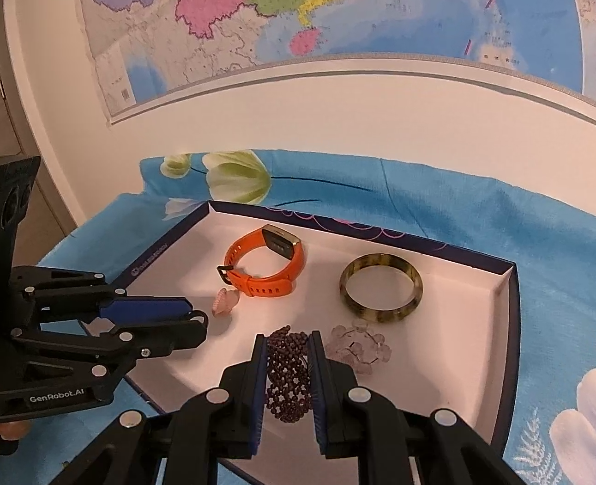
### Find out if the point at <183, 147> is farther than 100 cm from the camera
No

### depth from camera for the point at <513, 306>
14.0 cm

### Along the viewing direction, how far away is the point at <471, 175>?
23.7 cm

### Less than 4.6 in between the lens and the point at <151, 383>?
No

